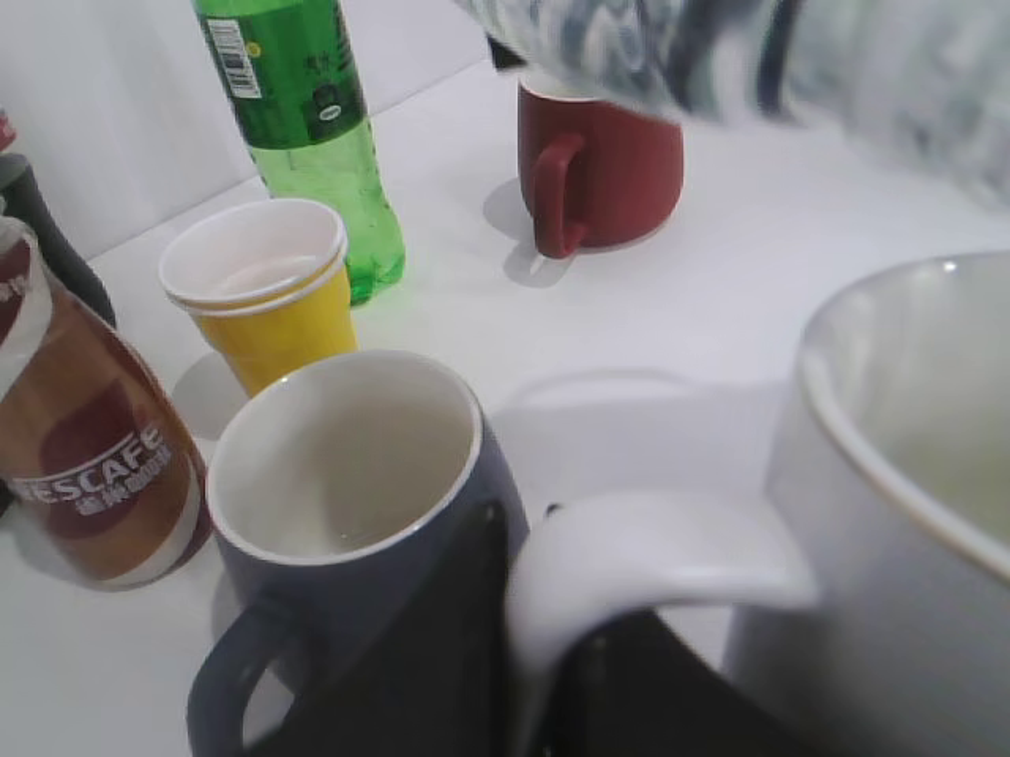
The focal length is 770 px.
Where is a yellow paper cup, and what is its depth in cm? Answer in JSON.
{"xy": [270, 290], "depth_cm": 28.6}
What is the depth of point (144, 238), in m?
0.50
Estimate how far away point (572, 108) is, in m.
0.38
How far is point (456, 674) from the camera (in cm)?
7.3
